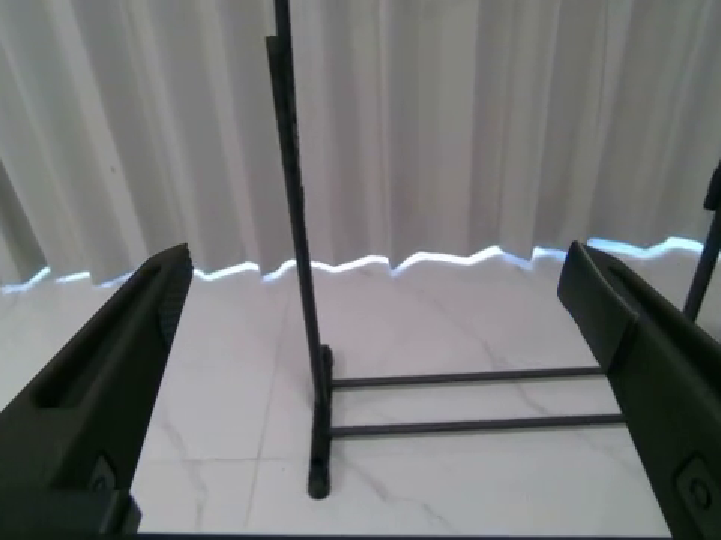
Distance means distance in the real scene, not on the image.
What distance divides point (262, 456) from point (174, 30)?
1061 millimetres

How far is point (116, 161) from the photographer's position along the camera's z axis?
1.368 m

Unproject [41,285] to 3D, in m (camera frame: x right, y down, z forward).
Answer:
(-1.024, 0.050, 1.507)

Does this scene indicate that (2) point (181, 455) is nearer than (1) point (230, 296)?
Yes

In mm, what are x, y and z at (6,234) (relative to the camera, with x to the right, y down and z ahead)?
(-1114, -111, 1473)

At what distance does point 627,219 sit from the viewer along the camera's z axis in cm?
157.4

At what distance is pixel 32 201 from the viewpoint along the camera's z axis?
1.438 meters

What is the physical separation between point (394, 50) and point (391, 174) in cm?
33.7

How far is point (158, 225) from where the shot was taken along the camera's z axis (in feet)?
4.924

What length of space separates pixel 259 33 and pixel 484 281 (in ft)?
3.013

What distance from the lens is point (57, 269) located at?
5.120 feet

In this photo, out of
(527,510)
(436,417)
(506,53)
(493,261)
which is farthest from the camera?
(493,261)

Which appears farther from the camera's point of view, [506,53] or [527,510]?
[506,53]

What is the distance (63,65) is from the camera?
126.8cm

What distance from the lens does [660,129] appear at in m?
1.419

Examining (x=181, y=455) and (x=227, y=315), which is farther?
(x=227, y=315)

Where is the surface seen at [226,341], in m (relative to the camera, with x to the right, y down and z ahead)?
(-0.348, 0.184, 1.246)

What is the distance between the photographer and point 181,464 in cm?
92.3

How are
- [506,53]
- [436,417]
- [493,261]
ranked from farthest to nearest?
[493,261] → [506,53] → [436,417]

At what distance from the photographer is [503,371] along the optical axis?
1119 millimetres

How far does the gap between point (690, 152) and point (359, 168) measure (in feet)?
3.192

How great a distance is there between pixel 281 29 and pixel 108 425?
0.664 m

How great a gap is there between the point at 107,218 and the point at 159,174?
0.232m
